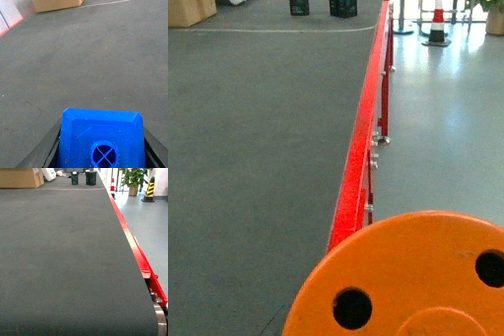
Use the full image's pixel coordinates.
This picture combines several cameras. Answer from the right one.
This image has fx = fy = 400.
**Question:** Checking: how far is the orange cap at (441,317) from my camera right now?
**Answer:** 6.9 centimeters.

**Question:** How far away does the point at (442,221) sit from the point where this was shot?
**Answer:** 6.9 centimeters.

**Question:** How far off is the point at (285,68) from whoever took this picture?
**Answer:** 109.2 centimeters.

**Question:** Quick check: how far is the point at (483,281) from the orange cap at (441,317)?
**Answer:** 1.1 centimeters.

**Question:** Compute the depth of the point at (358,157) in camera coordinates.
**Answer:** 66.6 centimeters.

